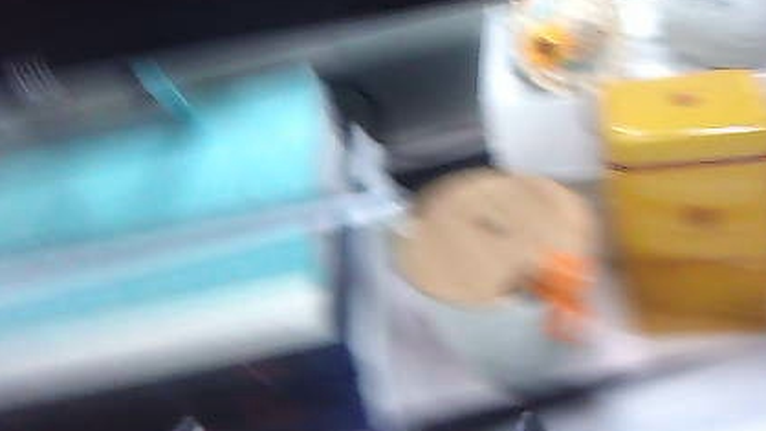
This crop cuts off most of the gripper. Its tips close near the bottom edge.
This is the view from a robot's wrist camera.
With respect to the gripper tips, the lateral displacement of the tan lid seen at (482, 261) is 2.2 cm to the right.
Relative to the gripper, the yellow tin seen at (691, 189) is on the right.
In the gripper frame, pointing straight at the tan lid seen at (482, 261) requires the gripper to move down.
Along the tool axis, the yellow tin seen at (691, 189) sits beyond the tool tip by 27.2 cm.
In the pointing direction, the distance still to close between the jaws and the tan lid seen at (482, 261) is 26.0 cm.
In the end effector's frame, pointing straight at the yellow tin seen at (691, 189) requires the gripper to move down.
